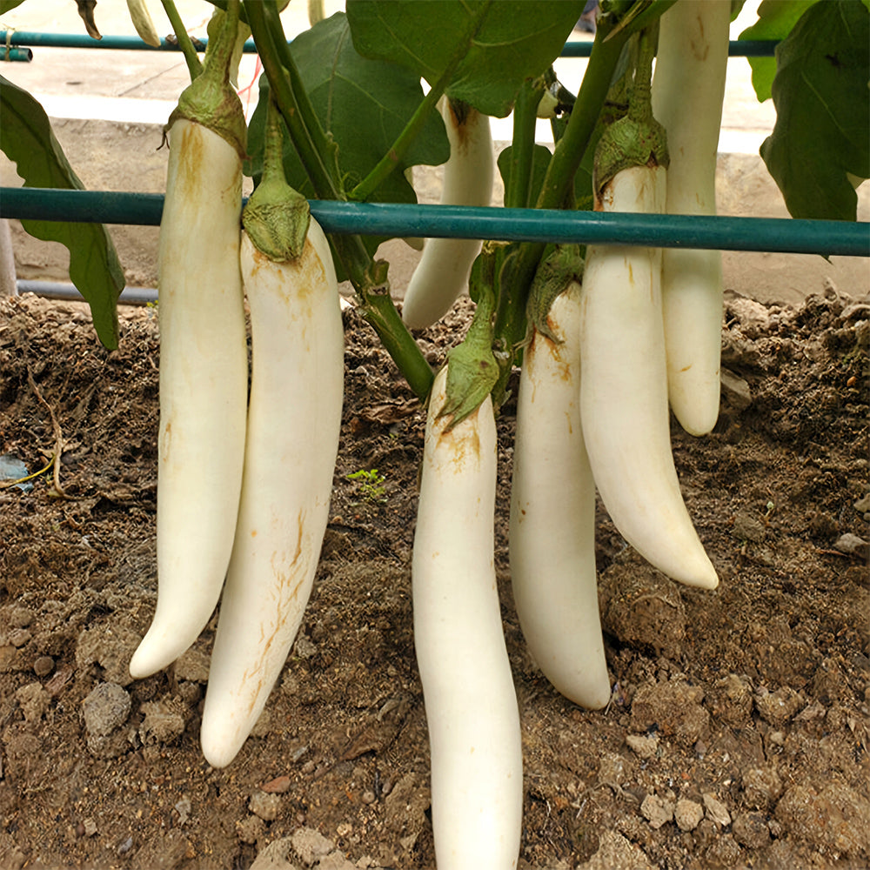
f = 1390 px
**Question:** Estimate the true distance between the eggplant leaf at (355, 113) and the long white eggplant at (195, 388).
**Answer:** about 23.9cm

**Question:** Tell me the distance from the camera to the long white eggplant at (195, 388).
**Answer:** about 59.8cm

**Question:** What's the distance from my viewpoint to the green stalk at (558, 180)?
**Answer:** about 67.3cm

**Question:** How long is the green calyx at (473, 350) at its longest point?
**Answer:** about 8.5cm

